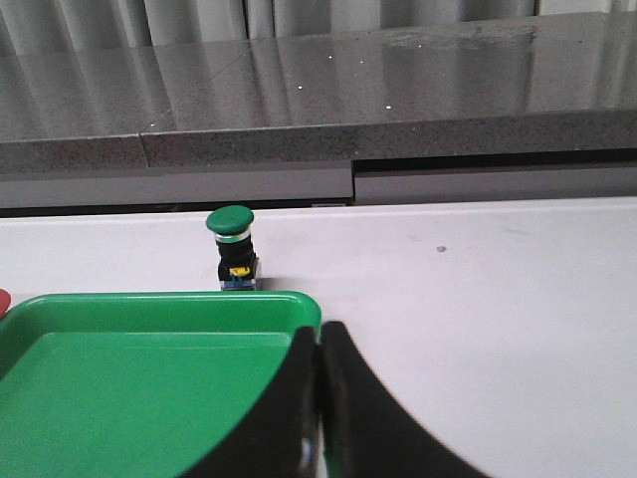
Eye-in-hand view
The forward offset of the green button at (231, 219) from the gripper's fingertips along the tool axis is 26.6 cm.
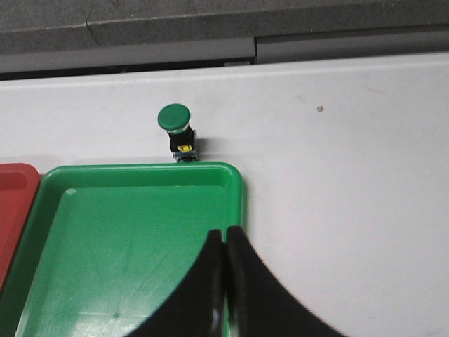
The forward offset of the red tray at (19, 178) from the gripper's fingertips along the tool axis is 30.6 cm.
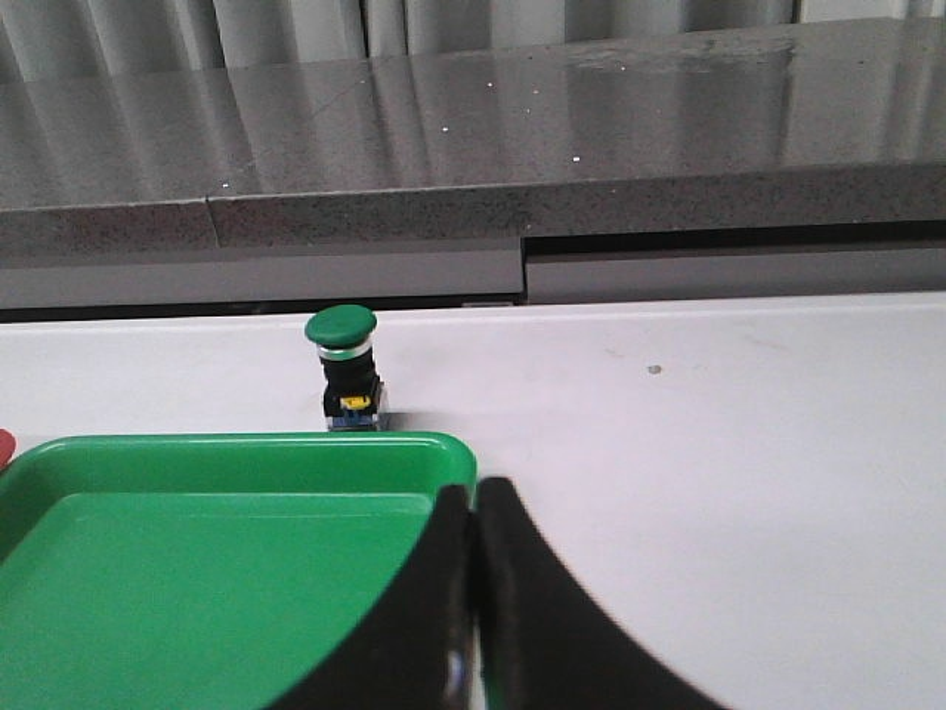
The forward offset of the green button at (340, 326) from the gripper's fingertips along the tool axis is 26.6 cm.
